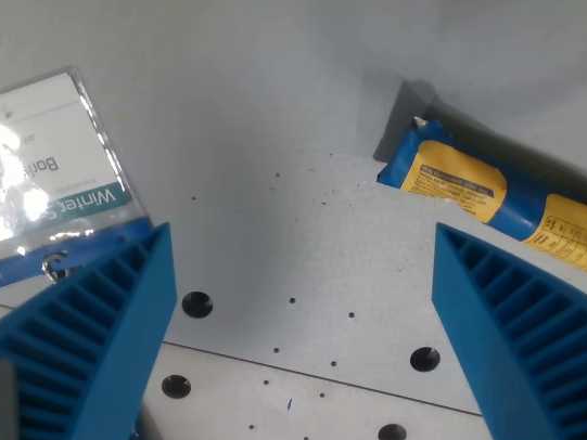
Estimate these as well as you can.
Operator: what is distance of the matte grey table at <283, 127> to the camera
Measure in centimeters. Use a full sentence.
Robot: In camera coordinates, the matte grey table at <283, 127> has a depth of 33.8 cm.
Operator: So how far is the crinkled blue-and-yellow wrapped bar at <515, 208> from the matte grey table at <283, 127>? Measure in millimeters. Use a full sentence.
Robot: The distance separating the crinkled blue-and-yellow wrapped bar at <515, 208> and the matte grey table at <283, 127> is roughly 123 mm.
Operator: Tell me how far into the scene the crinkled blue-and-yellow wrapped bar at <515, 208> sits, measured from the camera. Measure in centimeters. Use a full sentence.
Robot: The distance between the lens and the crinkled blue-and-yellow wrapped bar at <515, 208> is 32.0 cm.
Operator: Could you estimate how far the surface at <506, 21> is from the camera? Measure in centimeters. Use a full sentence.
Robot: Along the camera's viewing axis, the surface at <506, 21> is 31.5 cm out.
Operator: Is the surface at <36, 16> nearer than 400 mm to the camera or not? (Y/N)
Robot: Y
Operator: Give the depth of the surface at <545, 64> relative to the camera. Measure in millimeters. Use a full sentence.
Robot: The estimated depth of the surface at <545, 64> from the camera is 323 mm.
